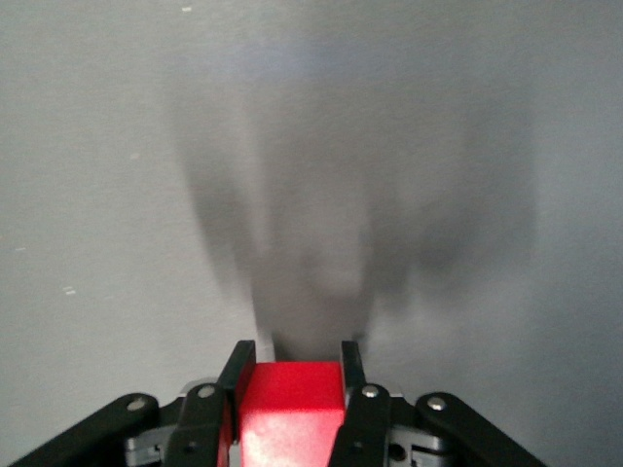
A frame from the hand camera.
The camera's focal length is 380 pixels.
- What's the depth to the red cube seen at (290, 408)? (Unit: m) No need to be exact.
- Somewhere near 0.12m.
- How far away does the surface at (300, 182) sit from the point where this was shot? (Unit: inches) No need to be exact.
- Close to 6in.
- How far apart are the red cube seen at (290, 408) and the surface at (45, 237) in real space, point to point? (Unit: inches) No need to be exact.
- I get 5in.
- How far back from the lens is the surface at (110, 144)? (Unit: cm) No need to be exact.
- It's 16cm away.
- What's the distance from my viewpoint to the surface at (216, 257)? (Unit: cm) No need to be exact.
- About 16cm.
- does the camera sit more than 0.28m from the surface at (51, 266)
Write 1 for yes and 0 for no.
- 0
